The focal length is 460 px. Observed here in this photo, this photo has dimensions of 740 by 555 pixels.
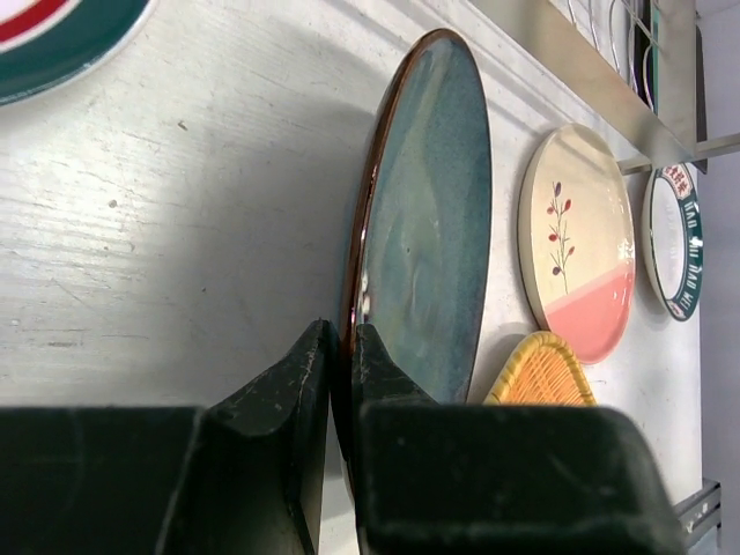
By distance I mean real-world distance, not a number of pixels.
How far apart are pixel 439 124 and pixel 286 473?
16.1 cm

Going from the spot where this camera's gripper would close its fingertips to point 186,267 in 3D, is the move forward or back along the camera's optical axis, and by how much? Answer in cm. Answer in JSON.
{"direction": "forward", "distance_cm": 3.6}

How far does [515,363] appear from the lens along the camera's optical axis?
298mm

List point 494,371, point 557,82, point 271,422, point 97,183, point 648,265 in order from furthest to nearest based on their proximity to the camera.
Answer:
point 648,265 → point 557,82 → point 494,371 → point 97,183 → point 271,422

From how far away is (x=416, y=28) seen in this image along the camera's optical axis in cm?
28.0

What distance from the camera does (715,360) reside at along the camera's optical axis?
684 millimetres

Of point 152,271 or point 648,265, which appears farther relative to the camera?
point 648,265

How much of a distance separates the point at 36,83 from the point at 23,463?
0.144m

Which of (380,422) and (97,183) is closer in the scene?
(380,422)

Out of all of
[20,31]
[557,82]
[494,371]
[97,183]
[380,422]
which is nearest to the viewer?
[380,422]

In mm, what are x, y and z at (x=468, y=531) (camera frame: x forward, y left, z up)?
(29, -7, -16)

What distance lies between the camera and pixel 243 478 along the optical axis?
50 millimetres

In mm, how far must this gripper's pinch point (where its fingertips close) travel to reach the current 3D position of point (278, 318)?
71

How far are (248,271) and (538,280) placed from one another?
9.51 inches

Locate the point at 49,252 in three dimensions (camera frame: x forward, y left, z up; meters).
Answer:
(0.155, 0.108, 0.010)

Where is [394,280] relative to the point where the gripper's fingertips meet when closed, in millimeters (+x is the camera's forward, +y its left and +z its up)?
(33, -19, 17)

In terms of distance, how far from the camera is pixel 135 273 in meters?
0.173

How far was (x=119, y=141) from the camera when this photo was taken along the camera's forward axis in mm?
170

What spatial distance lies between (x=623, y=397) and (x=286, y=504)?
0.506 meters

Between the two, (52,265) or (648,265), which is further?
(648,265)

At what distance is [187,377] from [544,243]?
288 mm

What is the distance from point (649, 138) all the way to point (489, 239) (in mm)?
224

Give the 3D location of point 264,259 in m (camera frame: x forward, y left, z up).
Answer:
(0.208, 0.045, 0.010)

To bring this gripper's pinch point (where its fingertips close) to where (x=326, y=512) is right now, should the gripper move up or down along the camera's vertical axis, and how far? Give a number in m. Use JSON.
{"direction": "down", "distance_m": 0.099}

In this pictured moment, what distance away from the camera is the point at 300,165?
0.223 m

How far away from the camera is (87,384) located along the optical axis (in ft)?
0.529

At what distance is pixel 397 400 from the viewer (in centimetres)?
8.3
